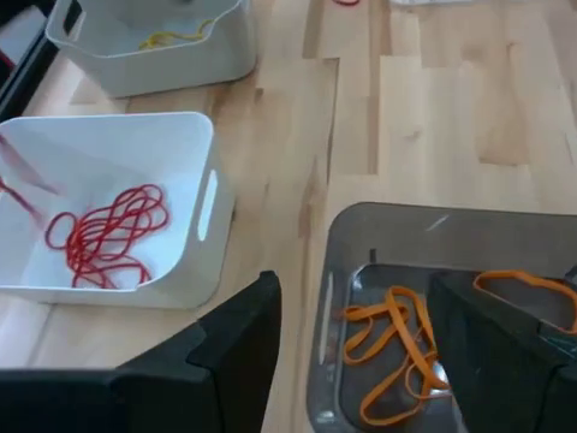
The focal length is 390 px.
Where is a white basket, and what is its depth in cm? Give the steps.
Pixel: (131, 72)
Endpoints: (59, 48), (255, 48)
Span in pixels = 255 - 59 = 196 px
Actual span ≈ 18.8 cm
Depth = focal length * actual span / span in pixels = 390 * 18.8 / 196 = 37.4 cm
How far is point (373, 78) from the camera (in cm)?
40.4
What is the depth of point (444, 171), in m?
0.342
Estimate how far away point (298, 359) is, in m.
0.282
